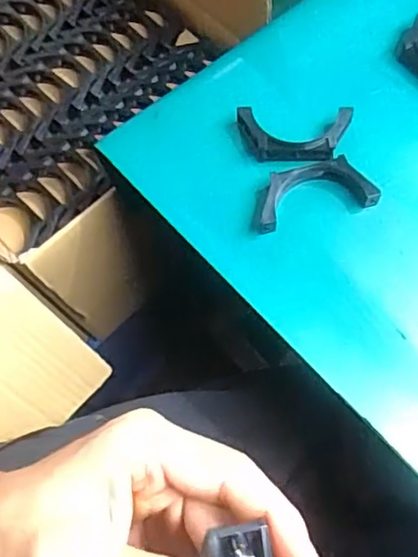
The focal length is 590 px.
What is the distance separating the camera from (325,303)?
17.13 inches

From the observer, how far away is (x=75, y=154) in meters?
0.597

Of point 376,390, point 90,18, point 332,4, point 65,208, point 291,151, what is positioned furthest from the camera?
point 90,18

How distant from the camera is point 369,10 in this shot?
1.658 feet

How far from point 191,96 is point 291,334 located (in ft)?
0.735

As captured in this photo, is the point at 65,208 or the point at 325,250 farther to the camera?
the point at 65,208

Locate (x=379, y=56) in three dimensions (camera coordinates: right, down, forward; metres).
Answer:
(0.151, -0.197, 0.497)

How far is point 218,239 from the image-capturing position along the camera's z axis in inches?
17.93

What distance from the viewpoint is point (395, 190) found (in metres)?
0.454

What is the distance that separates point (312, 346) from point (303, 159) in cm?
14.6

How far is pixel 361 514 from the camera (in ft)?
1.885

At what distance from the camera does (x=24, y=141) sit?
1.970 ft

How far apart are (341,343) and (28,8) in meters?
0.517

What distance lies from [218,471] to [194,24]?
1.843ft

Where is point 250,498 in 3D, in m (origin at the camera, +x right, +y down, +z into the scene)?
(0.015, 0.073, 0.202)

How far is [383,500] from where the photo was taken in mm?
572

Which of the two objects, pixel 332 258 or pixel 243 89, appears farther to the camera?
pixel 243 89

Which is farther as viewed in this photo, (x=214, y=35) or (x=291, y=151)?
(x=214, y=35)

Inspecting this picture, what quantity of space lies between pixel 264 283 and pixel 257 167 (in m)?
0.096

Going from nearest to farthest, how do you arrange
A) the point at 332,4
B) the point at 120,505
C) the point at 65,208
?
1. the point at 120,505
2. the point at 332,4
3. the point at 65,208

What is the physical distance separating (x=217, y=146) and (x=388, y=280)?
6.92 inches

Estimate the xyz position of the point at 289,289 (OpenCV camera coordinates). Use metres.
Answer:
(0.061, 0.008, 0.441)

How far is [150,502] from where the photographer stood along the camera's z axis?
0.222 m
